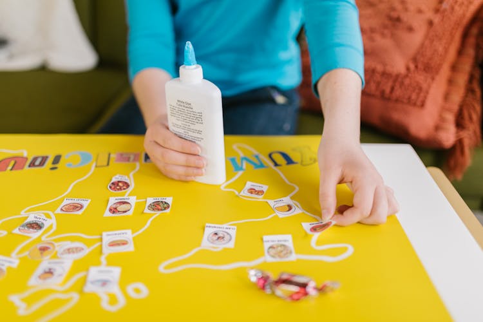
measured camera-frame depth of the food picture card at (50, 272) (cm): 70.1
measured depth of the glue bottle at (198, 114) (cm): 77.9
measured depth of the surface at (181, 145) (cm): 80.8
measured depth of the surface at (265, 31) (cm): 106.9
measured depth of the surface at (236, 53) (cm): 108.9
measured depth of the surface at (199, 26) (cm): 109.4
